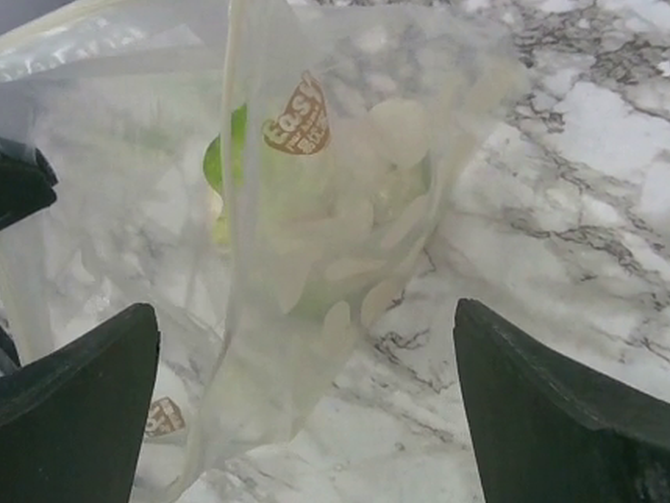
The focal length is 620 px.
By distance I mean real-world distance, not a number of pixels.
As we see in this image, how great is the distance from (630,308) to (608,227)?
4.2 centimetres

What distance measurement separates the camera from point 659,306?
30.0 cm

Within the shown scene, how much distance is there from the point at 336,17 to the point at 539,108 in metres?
0.149

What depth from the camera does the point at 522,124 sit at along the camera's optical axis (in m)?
0.339

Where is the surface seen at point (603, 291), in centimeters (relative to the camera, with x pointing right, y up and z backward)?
(13.7, -2.0, -31.3)

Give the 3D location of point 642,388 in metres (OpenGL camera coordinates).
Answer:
(0.151, -0.067, -0.302)

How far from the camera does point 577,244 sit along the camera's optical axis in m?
0.321

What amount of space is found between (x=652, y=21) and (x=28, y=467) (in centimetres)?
33.9

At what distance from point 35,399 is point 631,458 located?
3.07 inches

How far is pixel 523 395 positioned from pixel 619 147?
0.849ft

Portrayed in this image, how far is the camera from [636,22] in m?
0.314

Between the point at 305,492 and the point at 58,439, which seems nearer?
the point at 58,439

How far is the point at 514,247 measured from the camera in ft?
1.106

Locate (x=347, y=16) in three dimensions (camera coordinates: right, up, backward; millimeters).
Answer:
(8, 154, -396)

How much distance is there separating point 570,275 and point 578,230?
0.024m

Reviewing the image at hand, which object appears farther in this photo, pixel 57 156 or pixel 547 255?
pixel 547 255

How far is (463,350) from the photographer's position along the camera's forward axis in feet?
0.461

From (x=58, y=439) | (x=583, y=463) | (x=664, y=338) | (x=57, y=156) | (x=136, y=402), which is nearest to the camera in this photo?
(x=583, y=463)

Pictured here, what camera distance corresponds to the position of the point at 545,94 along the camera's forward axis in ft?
1.096

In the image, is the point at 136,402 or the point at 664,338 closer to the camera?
the point at 136,402

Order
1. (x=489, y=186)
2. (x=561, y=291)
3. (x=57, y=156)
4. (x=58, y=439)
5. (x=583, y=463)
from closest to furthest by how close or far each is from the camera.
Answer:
(x=583, y=463), (x=58, y=439), (x=57, y=156), (x=561, y=291), (x=489, y=186)

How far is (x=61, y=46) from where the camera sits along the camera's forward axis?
0.160 meters

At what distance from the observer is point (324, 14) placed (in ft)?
1.327
